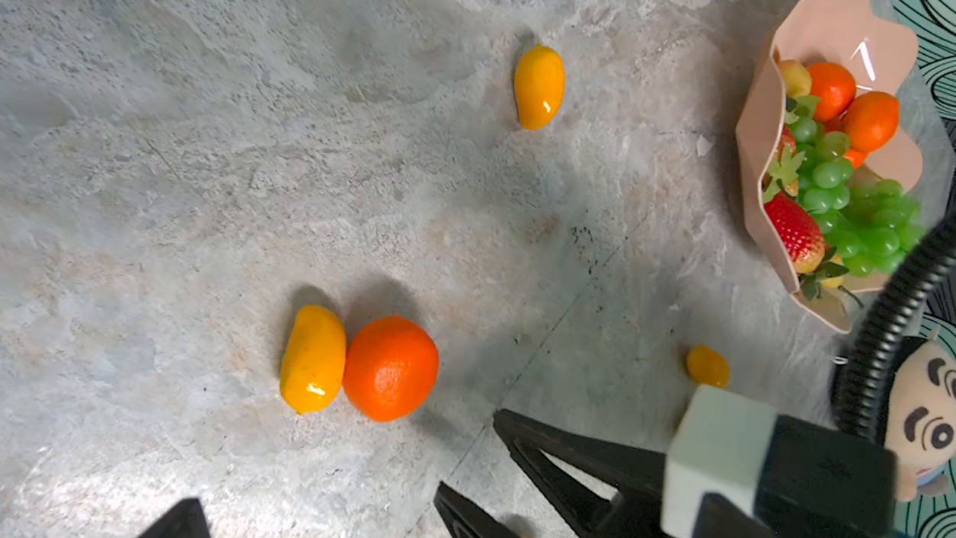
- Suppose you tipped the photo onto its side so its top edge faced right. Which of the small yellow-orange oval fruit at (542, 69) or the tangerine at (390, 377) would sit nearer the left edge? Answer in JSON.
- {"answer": "the tangerine"}
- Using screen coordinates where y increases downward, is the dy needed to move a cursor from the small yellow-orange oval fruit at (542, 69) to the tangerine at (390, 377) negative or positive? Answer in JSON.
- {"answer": "positive"}
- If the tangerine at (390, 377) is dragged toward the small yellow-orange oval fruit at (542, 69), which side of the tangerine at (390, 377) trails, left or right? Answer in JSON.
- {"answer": "left"}
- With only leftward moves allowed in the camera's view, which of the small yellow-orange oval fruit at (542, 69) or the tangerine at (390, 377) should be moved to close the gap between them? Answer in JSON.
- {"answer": "the small yellow-orange oval fruit"}
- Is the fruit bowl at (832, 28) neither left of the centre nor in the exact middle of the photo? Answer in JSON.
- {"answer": "yes"}
